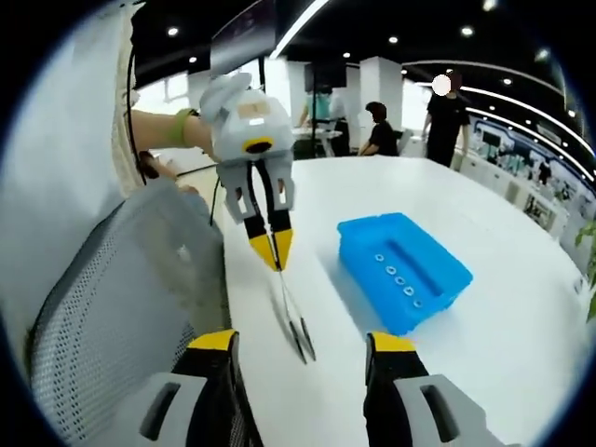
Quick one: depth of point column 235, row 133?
12.0 cm.
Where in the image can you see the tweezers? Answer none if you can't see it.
column 292, row 321
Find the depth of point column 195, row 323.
19.7 cm.
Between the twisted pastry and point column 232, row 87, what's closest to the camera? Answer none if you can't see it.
none
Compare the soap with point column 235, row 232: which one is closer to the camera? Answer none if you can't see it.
none
